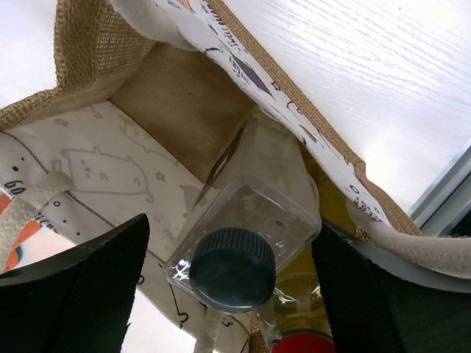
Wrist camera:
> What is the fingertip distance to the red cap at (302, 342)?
My estimate: 0.065 m.
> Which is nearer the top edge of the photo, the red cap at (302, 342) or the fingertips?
The fingertips are nearer the top of the photo than the red cap at (302, 342).
